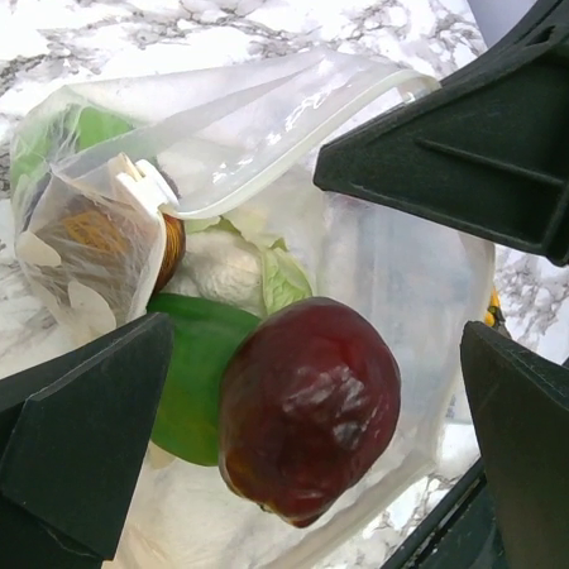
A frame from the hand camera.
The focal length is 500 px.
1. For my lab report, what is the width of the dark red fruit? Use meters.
About 0.079 m, judging by the image.
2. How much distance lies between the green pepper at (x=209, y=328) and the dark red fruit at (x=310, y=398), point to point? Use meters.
Roughly 0.096 m in a straight line.
